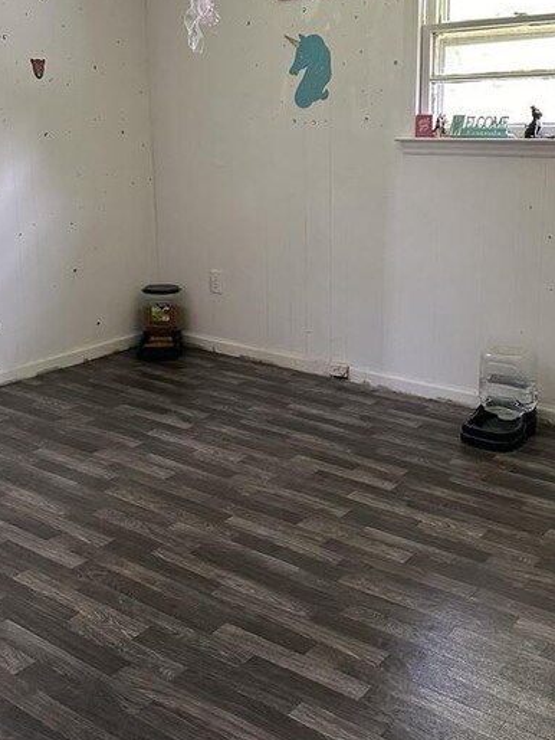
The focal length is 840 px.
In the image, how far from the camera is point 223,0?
14.4 ft

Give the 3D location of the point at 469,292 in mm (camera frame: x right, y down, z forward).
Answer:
(907, -366, 3935)

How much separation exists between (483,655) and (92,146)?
3.50m

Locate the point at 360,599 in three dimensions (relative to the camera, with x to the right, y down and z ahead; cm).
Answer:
(24, 66, 254)

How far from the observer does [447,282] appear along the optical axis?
13.1 feet

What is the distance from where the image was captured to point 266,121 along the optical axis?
4402mm

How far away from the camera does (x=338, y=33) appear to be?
402cm

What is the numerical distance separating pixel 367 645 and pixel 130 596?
0.72m

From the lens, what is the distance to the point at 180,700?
2144mm

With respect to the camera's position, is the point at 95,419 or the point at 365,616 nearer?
the point at 365,616

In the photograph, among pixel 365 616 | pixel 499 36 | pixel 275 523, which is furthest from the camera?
pixel 499 36

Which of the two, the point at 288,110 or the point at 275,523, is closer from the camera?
the point at 275,523

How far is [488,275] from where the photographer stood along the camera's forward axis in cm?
385

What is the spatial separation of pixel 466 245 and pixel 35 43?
246 centimetres

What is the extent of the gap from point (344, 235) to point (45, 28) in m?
1.92

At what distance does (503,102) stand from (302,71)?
3.53 feet

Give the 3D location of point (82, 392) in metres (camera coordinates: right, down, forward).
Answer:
(-1.00, 0.11, 4.36)

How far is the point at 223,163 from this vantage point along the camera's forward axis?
4.66 meters

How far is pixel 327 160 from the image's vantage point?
13.9 feet

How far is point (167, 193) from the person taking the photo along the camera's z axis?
4989 millimetres

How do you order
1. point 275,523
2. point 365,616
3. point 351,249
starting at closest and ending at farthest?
point 365,616 < point 275,523 < point 351,249

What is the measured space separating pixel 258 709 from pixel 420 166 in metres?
2.64

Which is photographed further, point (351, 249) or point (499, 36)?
point (351, 249)
